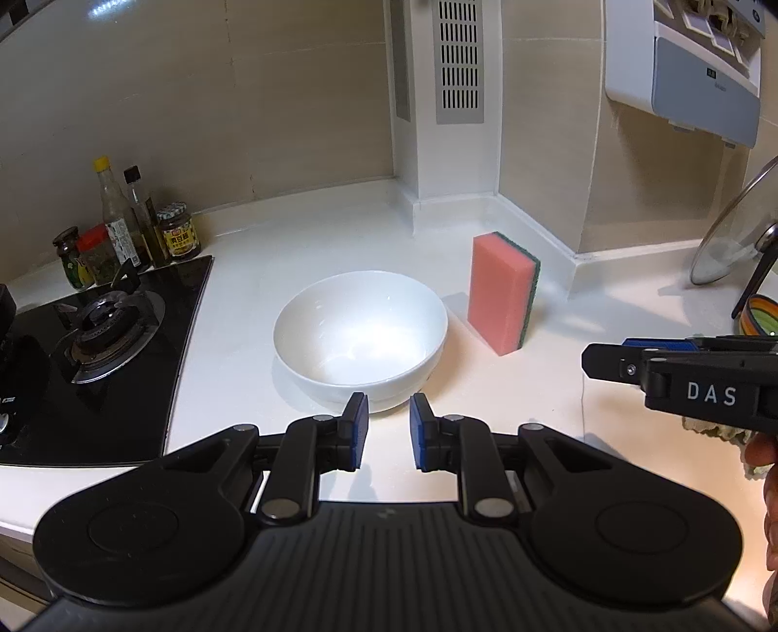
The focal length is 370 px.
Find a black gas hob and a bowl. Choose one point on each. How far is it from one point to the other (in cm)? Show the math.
Black gas hob: pixel (90, 365), depth ≈ 36.3 cm
Bowl: pixel (368, 332), depth ≈ 38.8 cm
Offset across the image ≈ 38.3 cm
Depth offset = 38.8 - 36.3 = 2.5 cm
Distance = √(offset across the image² + depth offset²) = √(38.3² + 2.5²) = 38.4 cm
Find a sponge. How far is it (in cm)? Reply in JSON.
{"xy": [503, 279], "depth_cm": 33.4}
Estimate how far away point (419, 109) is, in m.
0.482
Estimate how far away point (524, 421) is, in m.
0.314
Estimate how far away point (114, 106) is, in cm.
43.2
